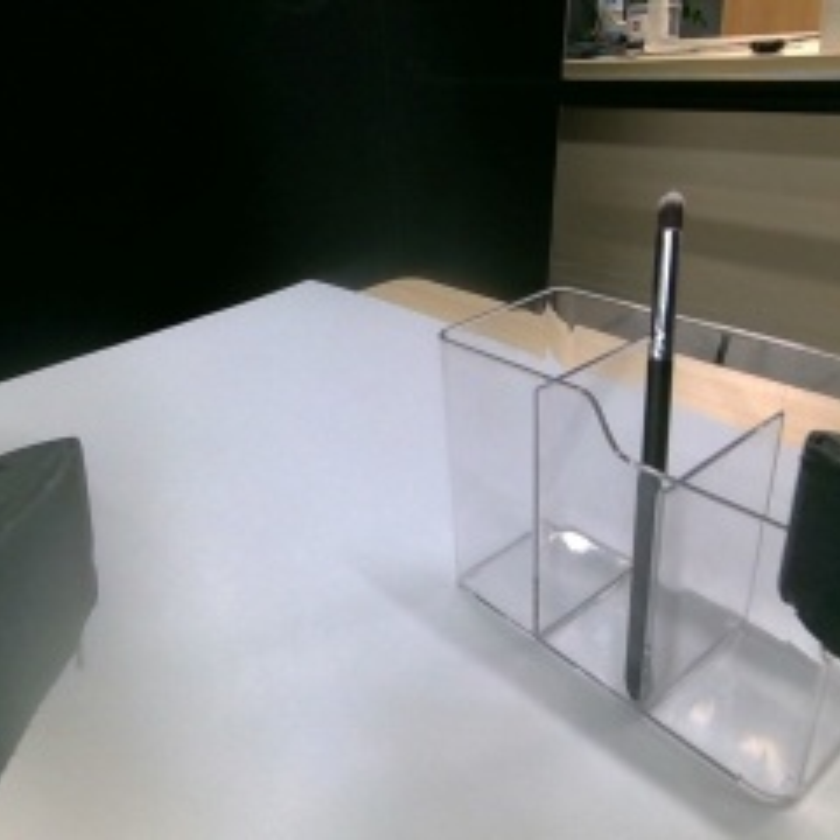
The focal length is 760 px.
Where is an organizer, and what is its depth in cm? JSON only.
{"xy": [754, 698], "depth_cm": 18.6}
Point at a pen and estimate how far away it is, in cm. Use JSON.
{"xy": [673, 204], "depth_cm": 23.0}
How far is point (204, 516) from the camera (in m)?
0.342
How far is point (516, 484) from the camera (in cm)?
23.3
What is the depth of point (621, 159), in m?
1.532
